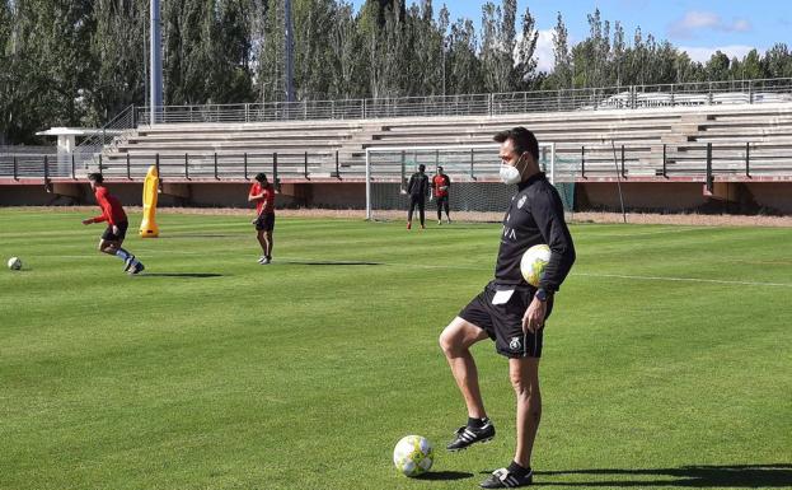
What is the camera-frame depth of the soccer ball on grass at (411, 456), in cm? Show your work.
Opposite edges: (413, 434), (413, 477)
Actual size across the line of sight ≈ 25.5 cm
Size in pixels = 477 − 434 = 43 px
Focal length ≈ 1210 px
Depth = focal length × actual size / size in pixels = 1210 × 25.5 / 43 = 717.6 cm
